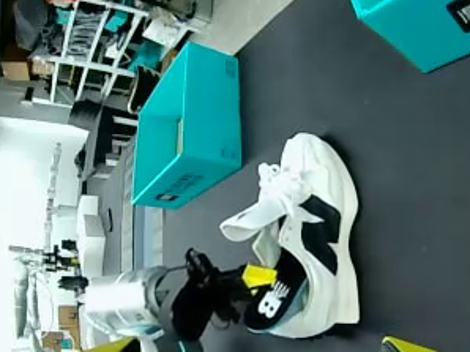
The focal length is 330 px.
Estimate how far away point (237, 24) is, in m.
2.378
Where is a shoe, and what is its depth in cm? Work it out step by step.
Location: (298, 221)
Endpoints: (224, 236), (349, 234)
Size in the image = √((349 − 224)² + (236 − 234)²) = 125 px
True size ≈ 16.2 cm
Distance = focal length × true size ÷ size in the image = 330 × 16.2 ÷ 125 = 42.8 cm
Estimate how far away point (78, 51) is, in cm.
308.3
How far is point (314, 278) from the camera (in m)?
0.386
